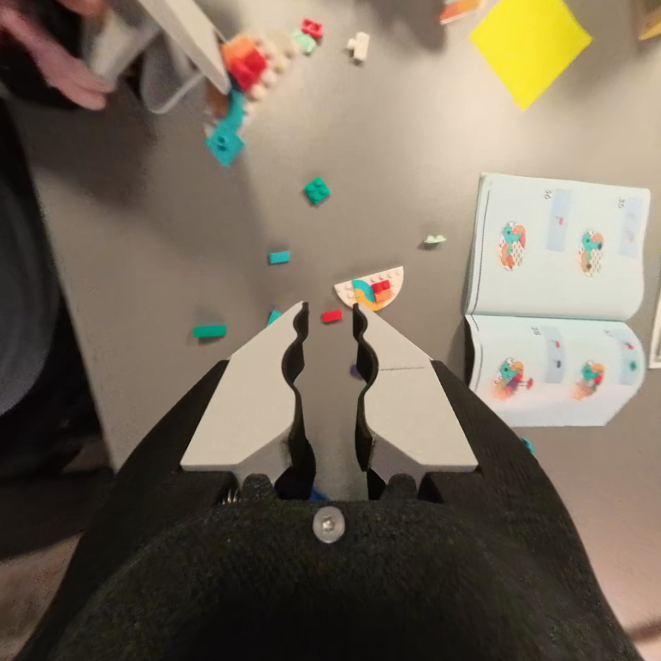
Estimate the distance that separates the spot at (274, 148) and the small red plate located at (332, 316). I need it in cm. Leave out the unit. -> 14.7
Estimate the distance that separates the white half-round plate located at (371, 291) and the grey bench located at (358, 160). I need it in cm. Leave out the unit. -> 11.1
Estimate the distance that separates the spot at (414, 90) and the spot at (401, 23). I need it in cm. Leave out the unit. -> 4.9
Estimate the distance that separates the spot at (232, 141) and the spot at (415, 351). I need it in cm. Leave out the unit. -> 13.9
